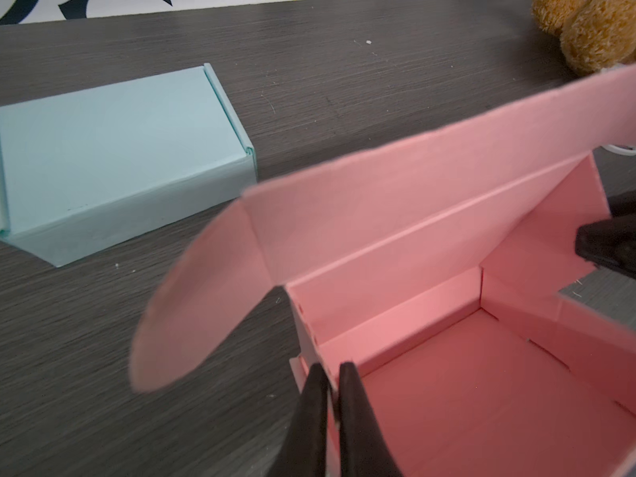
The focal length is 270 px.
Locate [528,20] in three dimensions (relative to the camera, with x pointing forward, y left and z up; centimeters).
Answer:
(42.7, -36.4, 35.2)

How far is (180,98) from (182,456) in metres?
0.23

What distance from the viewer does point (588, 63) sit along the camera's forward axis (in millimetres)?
282

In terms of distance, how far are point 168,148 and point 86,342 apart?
0.13 meters

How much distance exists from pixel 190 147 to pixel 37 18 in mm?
310

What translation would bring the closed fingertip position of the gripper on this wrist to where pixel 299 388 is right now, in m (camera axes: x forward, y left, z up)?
(0.081, 0.016, -0.043)

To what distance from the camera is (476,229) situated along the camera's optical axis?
123 mm

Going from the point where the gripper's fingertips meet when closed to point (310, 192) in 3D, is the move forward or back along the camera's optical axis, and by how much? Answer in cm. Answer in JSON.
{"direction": "back", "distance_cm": 3.6}

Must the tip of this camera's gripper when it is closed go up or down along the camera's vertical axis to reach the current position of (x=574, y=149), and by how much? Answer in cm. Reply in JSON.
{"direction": "up", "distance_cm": 7.9}

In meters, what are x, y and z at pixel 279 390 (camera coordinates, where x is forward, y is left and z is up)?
(0.179, 0.025, -0.092)

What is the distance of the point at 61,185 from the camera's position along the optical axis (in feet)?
0.57

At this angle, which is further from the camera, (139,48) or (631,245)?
(139,48)

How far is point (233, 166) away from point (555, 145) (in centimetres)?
18.6

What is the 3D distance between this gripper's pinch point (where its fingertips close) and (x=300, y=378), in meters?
0.09

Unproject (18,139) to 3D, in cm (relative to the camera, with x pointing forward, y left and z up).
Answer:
(18.5, 19.8, 6.1)

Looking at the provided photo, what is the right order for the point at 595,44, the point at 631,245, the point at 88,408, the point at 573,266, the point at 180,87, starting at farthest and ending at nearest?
the point at 595,44 → the point at 180,87 → the point at 88,408 → the point at 573,266 → the point at 631,245

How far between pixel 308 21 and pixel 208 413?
1.376 ft

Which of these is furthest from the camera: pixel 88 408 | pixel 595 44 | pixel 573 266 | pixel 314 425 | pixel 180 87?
pixel 595 44

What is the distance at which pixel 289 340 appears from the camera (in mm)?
192

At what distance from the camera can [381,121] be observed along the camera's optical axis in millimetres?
288

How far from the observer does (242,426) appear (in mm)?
170

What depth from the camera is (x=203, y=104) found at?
0.22 metres

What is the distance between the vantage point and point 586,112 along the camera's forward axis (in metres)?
0.08

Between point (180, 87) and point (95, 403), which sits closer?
point (95, 403)

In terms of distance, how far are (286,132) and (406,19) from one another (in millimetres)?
287

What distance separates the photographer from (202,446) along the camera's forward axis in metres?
0.17
